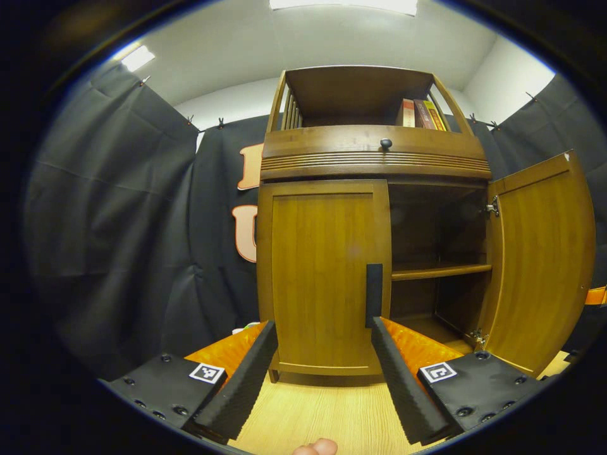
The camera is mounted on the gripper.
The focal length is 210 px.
Is the point at <236, 86> at a shallower depth than the inner shelf at <441, 272>? no
What's the range from the camera to the point at <404, 129>? Roughly is fine. Answer in a sentence. It's about 0.39 meters away.
From this vantage point, how far off is the small dark knob at <386, 143>? Roughly is fine. Tell me briefly. About 0.38 meters from the camera.
